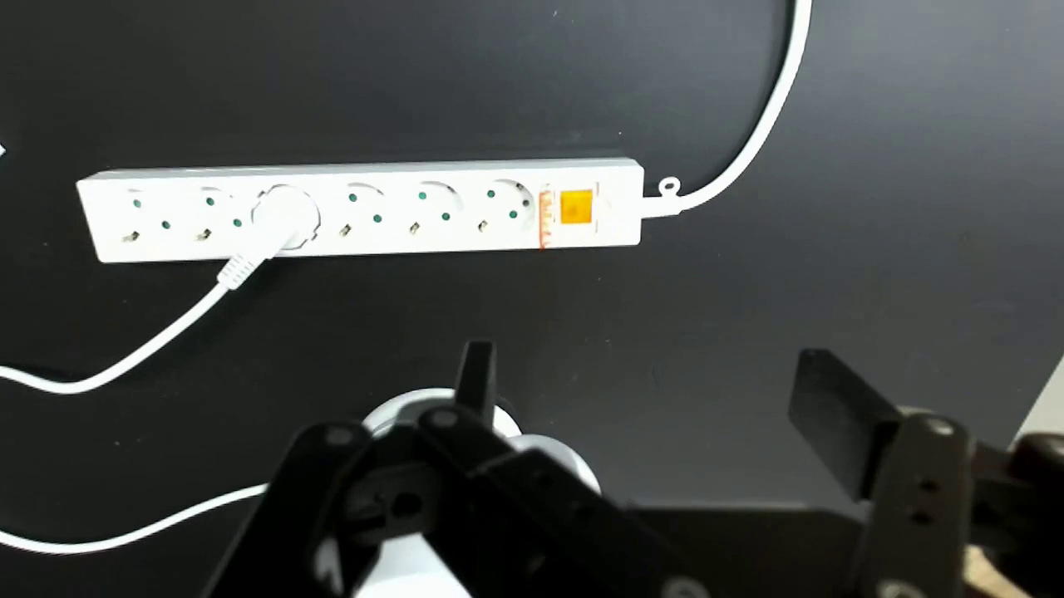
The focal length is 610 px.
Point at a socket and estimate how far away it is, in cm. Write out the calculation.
Pixel: (168, 214)
Endpoints: (87, 217), (642, 199)
Span in the image = sqrt((642 - 87)**2 + (217 - 199)**2) = 555 px
Real span ~ 32.5 cm
Depth = focal length * real span / span in the image = 610 * 32.5 / 555 = 35.7 cm
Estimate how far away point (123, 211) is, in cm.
35.4
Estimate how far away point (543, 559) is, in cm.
8.6
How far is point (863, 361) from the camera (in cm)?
47.2
